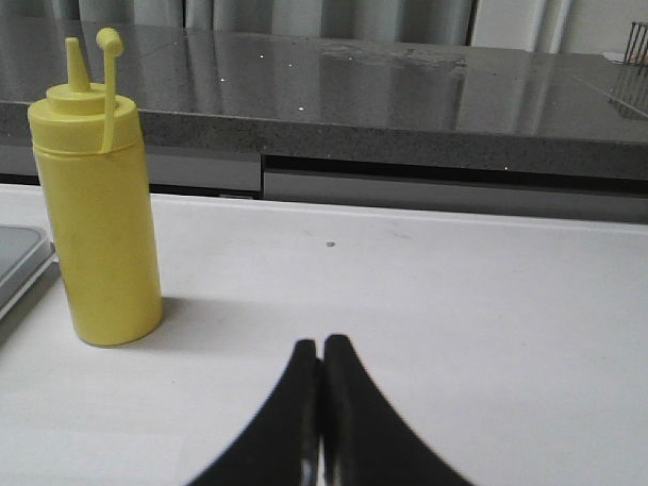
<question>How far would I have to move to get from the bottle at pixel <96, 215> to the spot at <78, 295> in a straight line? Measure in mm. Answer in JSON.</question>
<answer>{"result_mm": 64}</answer>
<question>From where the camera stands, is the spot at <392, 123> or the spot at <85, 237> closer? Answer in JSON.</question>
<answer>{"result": "spot at <85, 237>"}</answer>
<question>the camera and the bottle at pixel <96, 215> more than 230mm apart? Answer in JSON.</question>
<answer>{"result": true}</answer>
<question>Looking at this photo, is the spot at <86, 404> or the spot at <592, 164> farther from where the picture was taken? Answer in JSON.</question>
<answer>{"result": "spot at <592, 164>"}</answer>
